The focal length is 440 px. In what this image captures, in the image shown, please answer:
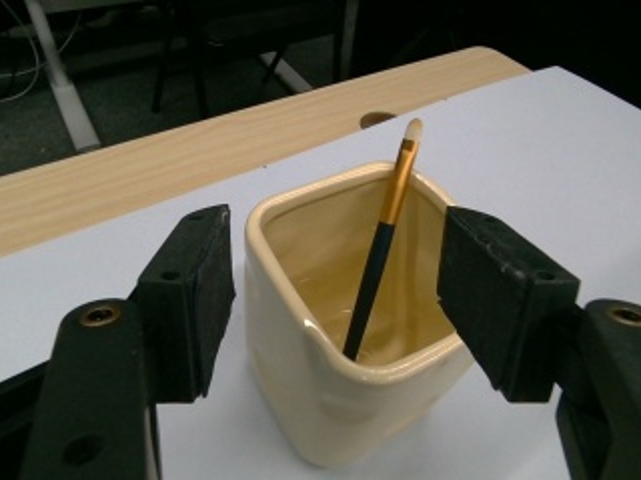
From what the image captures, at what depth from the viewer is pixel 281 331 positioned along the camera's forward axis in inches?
5.90

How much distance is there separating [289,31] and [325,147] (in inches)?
31.17

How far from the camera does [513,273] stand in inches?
3.15

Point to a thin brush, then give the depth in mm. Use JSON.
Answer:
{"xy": [381, 241], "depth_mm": 176}

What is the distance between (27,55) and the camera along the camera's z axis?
4.798 ft

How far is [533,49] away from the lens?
1.100m

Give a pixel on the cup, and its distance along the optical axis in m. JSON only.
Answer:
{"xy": [341, 405], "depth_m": 0.134}

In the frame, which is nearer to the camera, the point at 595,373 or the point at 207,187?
the point at 595,373

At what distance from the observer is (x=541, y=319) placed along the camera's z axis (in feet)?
0.253

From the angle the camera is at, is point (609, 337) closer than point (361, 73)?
Yes

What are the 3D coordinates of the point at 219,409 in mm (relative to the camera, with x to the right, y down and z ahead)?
(-51, 85, 215)

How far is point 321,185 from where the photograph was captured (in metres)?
0.171

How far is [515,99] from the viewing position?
17.59 inches

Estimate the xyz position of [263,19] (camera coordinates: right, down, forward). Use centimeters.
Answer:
(-13.5, -52.2, 101.3)

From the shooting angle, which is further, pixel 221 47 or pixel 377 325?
pixel 221 47

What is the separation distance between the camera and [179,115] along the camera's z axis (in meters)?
1.381

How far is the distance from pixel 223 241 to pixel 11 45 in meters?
1.862

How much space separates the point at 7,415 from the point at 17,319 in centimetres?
20.6
